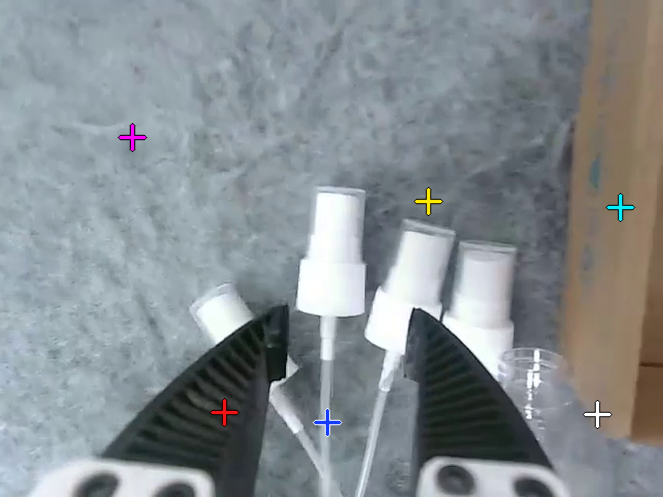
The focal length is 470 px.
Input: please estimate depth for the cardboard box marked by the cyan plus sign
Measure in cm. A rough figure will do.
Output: Around 11 cm
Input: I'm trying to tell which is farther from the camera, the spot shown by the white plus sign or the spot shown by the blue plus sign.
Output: The spot shown by the blue plus sign
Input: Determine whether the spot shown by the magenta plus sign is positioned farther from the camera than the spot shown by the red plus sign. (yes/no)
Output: Yes
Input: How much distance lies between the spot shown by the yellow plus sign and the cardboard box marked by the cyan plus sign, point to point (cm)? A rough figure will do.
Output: Around 6 cm
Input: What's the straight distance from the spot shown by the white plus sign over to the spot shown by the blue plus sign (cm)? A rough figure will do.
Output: Around 10 cm
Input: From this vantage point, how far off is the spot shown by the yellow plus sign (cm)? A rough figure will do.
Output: Around 16 cm
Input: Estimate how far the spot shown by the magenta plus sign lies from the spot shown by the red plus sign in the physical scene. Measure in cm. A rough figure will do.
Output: Around 13 cm
